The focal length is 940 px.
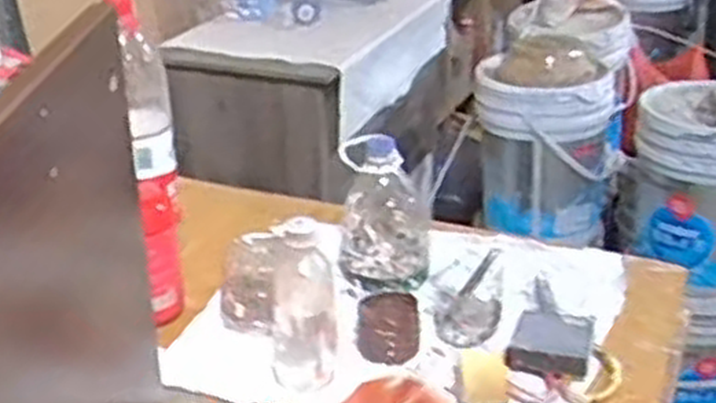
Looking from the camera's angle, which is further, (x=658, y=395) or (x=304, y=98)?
(x=304, y=98)

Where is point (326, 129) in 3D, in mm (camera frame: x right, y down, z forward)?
(-56, -127, 1677)

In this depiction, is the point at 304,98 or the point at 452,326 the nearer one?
the point at 452,326

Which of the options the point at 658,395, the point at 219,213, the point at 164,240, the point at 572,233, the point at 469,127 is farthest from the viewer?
the point at 469,127

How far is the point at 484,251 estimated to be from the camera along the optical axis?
3.566 feet

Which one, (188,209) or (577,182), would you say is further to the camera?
(577,182)

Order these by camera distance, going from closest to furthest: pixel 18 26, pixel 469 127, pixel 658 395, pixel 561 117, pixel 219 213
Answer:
pixel 658 395 → pixel 219 213 → pixel 18 26 → pixel 561 117 → pixel 469 127

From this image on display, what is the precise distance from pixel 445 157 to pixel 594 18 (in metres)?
0.531

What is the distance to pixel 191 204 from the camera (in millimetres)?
1325

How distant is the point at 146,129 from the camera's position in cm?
107.3

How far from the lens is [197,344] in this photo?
99.1cm

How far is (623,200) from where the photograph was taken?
82.30 inches

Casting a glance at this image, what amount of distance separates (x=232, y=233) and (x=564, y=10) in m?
1.196

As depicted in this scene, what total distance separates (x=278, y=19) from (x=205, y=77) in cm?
28.1

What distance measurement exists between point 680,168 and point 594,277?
0.690 metres

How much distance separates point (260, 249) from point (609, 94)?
1058mm

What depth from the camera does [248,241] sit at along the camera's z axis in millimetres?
1021

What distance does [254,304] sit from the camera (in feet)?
3.165

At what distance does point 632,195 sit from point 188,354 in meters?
1.362

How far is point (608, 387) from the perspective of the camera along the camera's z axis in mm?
872

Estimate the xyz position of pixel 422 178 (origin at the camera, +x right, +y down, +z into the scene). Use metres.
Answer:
(0.162, -0.058, 2.355)

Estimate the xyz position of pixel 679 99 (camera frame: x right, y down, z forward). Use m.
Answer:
(0.596, -0.189, 1.735)

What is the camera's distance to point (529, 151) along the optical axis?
1.926 meters
